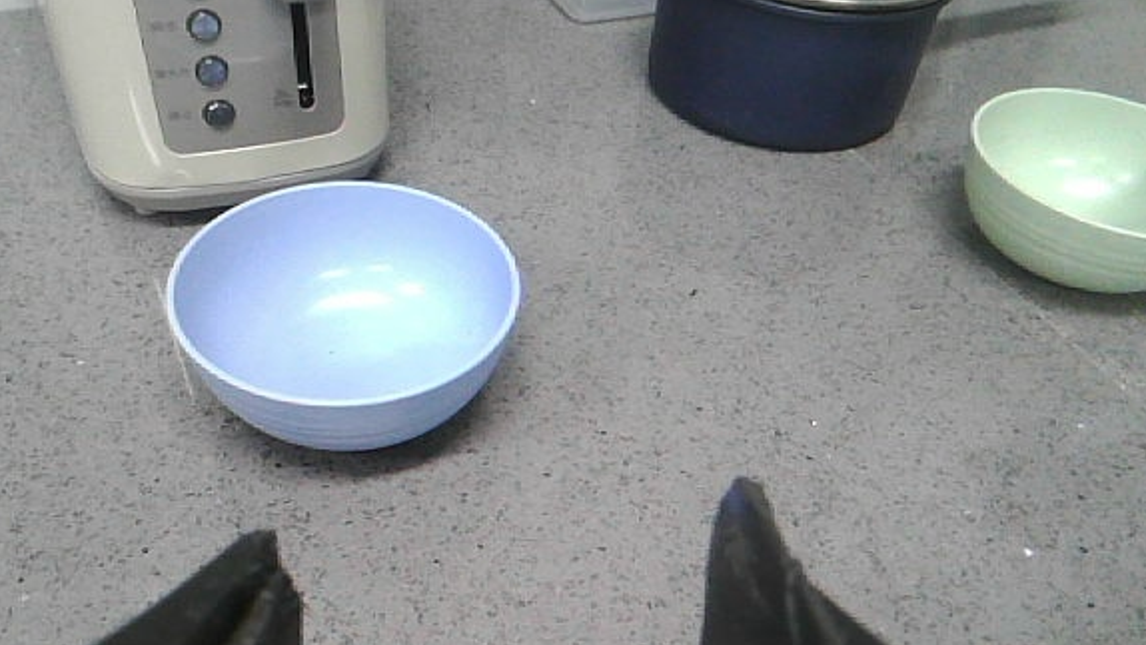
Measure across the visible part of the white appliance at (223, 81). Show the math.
Real size ≈ 14.4 cm
Edge pixels: (62, 81), (386, 81)
Apparent size = 386 - 62 = 324 px
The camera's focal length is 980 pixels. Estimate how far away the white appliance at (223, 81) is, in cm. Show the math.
Distance from the camera = focal length * real size / apparent size = 980 * 14.4 / 324 = 43.6 cm
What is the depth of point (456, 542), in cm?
36.5
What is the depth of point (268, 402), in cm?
33.8
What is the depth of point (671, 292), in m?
0.473
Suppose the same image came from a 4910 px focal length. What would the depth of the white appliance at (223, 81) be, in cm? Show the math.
Distance from the camera = focal length * real size / apparent size = 4910 * 14.4 / 324 = 218.2 cm
